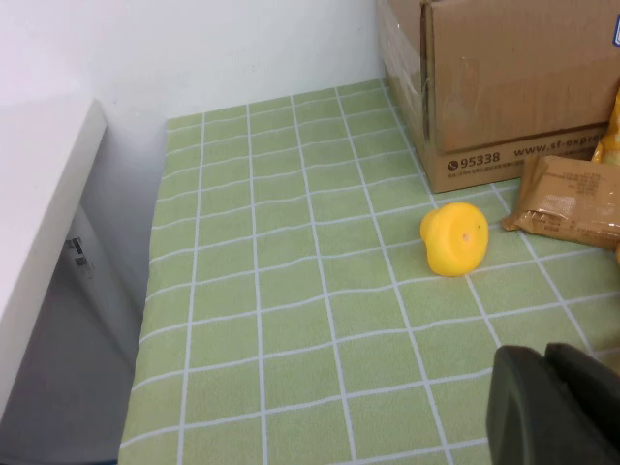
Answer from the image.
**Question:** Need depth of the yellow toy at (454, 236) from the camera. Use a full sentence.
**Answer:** The picture puts the yellow toy at (454, 236) at a depth of 38.2 cm.

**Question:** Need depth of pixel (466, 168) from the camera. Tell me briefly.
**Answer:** The camera is separated from pixel (466, 168) by 44.9 cm.

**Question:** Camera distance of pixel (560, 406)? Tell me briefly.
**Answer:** By my estimate, pixel (560, 406) is 8.7 cm from the camera.

